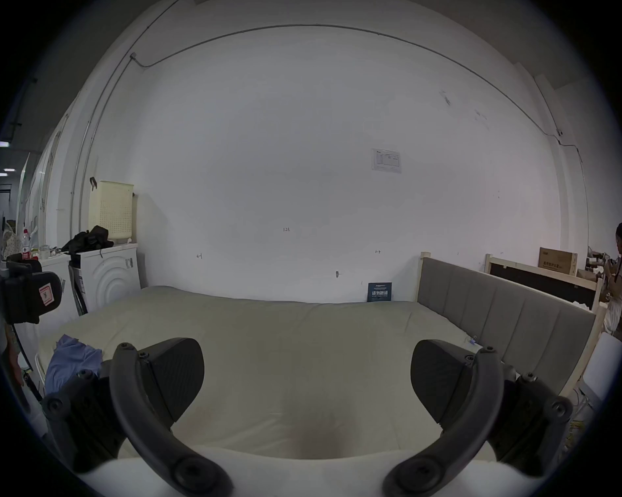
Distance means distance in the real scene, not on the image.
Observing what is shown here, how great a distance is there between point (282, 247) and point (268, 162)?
56.2cm

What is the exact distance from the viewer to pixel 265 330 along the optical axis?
76.6cm

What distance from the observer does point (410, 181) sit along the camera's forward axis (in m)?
1.143

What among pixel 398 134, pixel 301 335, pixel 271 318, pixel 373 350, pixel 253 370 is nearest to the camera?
pixel 253 370

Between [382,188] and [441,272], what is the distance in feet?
2.134

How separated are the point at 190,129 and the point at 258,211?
0.934 m

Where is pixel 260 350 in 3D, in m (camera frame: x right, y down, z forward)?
(-0.187, 0.382, 0.616)

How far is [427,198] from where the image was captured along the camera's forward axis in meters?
1.156

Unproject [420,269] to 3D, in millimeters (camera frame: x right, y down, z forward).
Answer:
(753, 141, 1137)

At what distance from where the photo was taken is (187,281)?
46.53 inches

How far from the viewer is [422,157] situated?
1.126 metres

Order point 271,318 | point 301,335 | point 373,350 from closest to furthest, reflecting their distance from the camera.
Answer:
point 373,350 < point 301,335 < point 271,318

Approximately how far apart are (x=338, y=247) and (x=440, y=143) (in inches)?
47.97

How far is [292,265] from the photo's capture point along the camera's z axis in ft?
3.880

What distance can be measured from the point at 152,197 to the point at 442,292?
6.998 feet

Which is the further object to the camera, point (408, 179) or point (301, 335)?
point (408, 179)

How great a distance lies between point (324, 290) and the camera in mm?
1202

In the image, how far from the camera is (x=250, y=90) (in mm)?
1040

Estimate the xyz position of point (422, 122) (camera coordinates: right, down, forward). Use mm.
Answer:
(888, -1006, 1093)

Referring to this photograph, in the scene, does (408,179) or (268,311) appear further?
(408,179)

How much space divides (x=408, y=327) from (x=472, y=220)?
1.147m

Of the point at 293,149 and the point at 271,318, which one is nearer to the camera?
the point at 271,318

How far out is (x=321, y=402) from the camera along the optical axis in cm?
39.2
